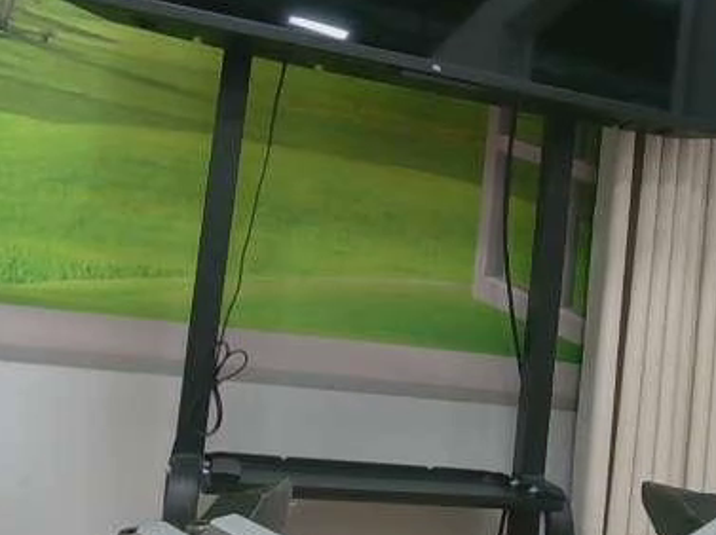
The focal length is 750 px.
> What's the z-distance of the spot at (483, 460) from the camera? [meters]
1.241
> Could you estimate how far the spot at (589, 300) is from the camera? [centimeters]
122.4
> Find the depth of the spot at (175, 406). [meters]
1.176
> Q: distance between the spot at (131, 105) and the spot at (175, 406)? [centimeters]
47.5
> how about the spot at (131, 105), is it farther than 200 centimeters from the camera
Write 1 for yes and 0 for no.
0
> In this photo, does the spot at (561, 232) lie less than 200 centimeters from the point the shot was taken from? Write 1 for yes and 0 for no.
1
